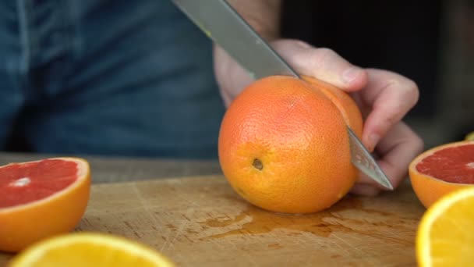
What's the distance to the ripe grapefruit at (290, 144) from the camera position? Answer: About 0.64 m from the camera.
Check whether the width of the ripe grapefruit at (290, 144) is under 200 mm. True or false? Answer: True.
